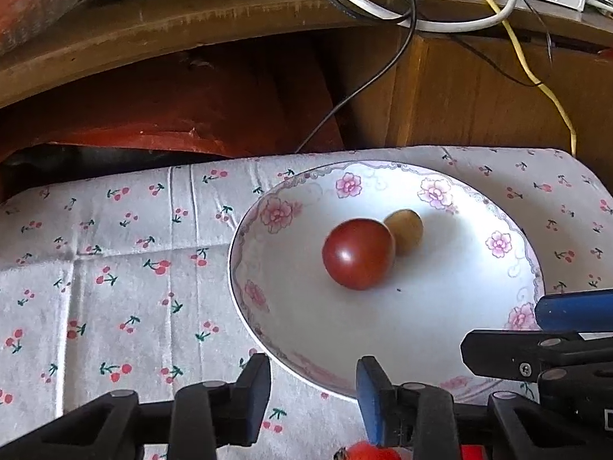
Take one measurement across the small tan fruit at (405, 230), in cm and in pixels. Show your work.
Physical span: about 2.7 cm
Edge pixels: (398, 211), (413, 249)
Span in the image = sqrt((413 - 398)^2 + (249 - 211)^2) = 41 px
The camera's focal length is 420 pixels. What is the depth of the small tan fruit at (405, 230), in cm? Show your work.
Distance from the camera = focal length * physical span / span in the image = 420 * 2.7 / 41 = 27.7 cm
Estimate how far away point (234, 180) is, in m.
0.308
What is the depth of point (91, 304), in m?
0.239
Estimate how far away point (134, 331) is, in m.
0.230
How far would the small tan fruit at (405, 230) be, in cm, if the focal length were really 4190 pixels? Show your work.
Distance from the camera = focal length * physical span / span in the image = 4190 * 2.7 / 41 = 275.9 cm
